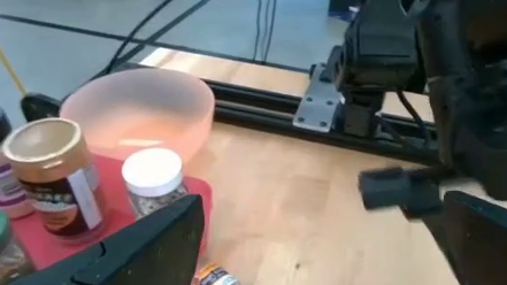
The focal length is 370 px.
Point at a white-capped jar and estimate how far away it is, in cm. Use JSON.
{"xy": [153, 164], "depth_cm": 29.5}
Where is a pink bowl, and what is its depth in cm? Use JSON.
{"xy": [140, 108], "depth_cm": 49.6}
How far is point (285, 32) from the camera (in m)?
2.79
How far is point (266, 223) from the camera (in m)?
0.39
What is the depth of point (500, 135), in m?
0.19
